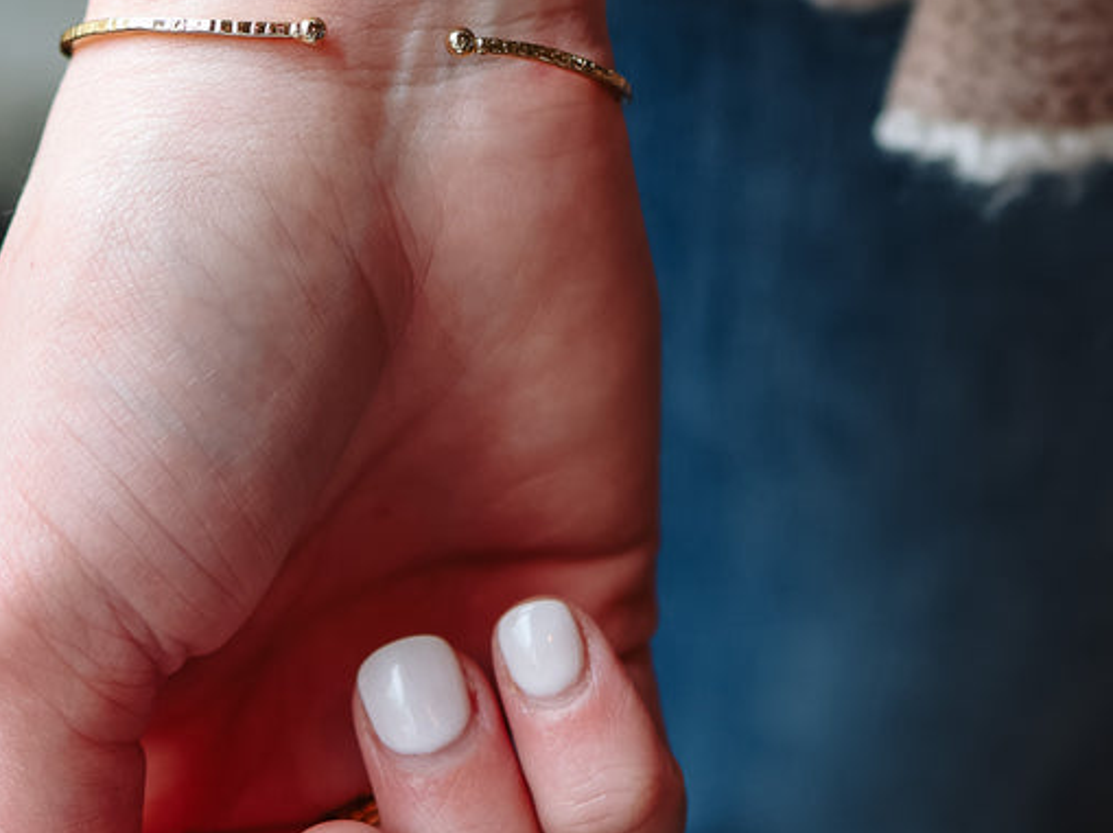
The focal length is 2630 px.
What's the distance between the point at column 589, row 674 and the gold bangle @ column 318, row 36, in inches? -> 3.1in
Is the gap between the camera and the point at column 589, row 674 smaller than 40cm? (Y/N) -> Y
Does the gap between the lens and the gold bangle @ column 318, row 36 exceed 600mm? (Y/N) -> N
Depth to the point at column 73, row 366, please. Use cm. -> 26.9cm
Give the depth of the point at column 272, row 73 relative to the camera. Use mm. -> 275mm
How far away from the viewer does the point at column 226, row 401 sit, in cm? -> 27.3cm
